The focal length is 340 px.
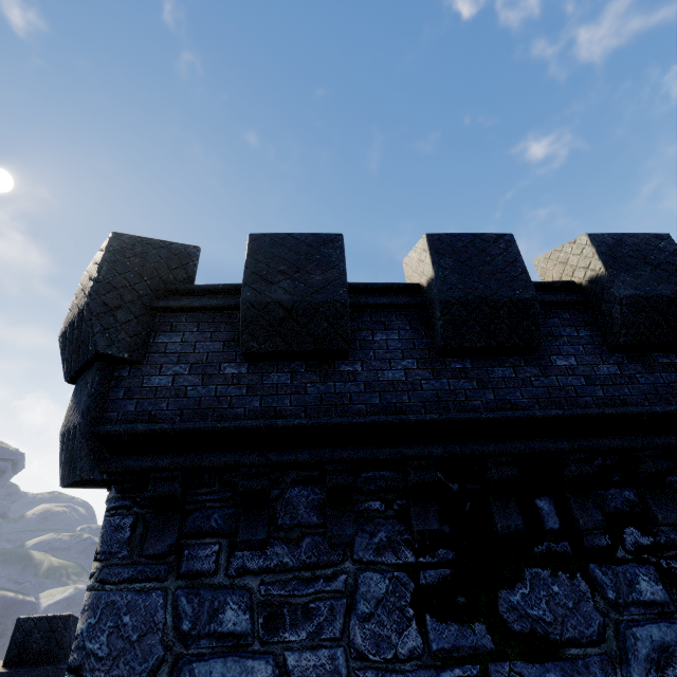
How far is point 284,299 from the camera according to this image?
431cm

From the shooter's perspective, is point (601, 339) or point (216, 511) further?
point (601, 339)

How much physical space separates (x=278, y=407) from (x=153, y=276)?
106 inches

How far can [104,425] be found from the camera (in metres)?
3.94

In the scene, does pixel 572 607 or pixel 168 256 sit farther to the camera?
pixel 168 256

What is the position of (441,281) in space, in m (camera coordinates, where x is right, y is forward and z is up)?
(1.39, 4.55, 0.76)

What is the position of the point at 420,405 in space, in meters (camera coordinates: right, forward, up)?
(1.03, 4.27, -0.85)

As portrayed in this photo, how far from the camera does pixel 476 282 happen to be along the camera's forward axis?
15.0ft

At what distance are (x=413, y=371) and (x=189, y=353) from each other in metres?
2.95

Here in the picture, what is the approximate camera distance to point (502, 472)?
4.07m

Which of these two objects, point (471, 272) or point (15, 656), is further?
point (15, 656)

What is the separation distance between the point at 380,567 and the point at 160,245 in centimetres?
528

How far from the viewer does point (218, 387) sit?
14.0 feet

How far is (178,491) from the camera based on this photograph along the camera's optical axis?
3854 mm

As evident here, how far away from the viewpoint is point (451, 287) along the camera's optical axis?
14.8 feet

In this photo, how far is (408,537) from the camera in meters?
4.01

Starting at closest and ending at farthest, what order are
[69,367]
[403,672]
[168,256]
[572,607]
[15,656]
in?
[403,672]
[572,607]
[69,367]
[168,256]
[15,656]

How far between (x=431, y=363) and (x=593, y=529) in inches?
105

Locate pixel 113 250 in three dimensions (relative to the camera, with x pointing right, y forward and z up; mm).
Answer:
(-3038, 4574, 1194)

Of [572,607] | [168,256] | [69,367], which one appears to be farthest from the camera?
[168,256]

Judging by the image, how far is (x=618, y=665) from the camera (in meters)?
3.56

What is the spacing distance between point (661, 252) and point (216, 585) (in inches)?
292

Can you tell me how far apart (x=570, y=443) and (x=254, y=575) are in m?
4.07
